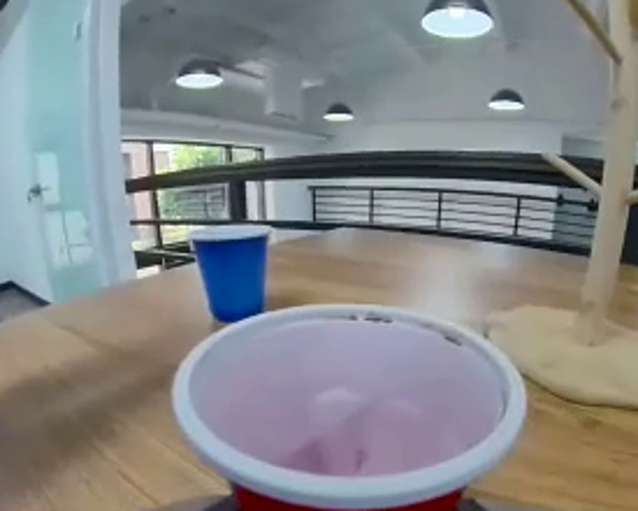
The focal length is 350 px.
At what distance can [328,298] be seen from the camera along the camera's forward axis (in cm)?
35.3

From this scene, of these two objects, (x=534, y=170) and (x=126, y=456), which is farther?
(x=534, y=170)

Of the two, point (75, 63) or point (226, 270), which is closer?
point (226, 270)

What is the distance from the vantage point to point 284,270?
1.572 ft

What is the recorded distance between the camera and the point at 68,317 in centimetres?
31.8

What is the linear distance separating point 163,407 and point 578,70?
701.5cm

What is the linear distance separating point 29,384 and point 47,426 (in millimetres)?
64

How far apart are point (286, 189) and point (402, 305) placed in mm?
7575

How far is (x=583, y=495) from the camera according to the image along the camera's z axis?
9.7 cm

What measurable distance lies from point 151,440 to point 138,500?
38 millimetres

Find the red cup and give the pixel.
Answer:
[349, 442]

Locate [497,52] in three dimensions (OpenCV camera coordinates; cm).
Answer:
(297.2, -363.2, 540.8)

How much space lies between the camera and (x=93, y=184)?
1547 mm

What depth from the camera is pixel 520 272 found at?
1.557 feet

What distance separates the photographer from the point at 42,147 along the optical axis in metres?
1.818

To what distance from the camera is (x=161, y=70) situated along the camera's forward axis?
4508 millimetres

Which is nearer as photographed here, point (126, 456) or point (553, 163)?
point (126, 456)

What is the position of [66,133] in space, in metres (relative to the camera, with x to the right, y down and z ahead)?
(-1.281, -0.663, 1.604)
